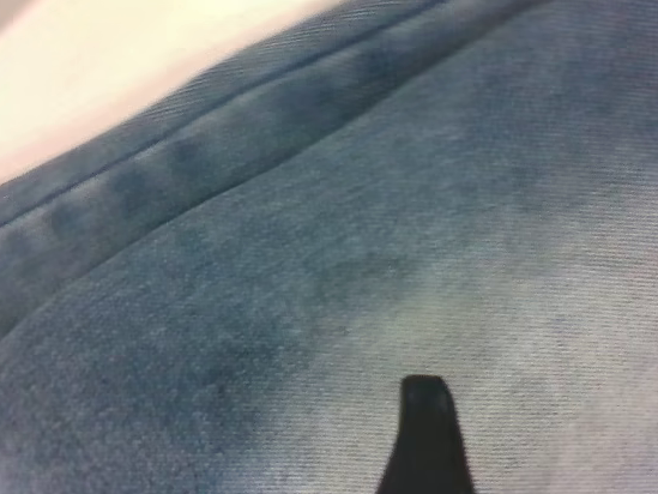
[request] For this image, determine the depth of point (163, 122). Answer in cm. Don't use digits.
[reply] nineteen centimetres
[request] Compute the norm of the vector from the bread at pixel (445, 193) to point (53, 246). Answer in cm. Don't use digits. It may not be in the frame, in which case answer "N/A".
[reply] N/A
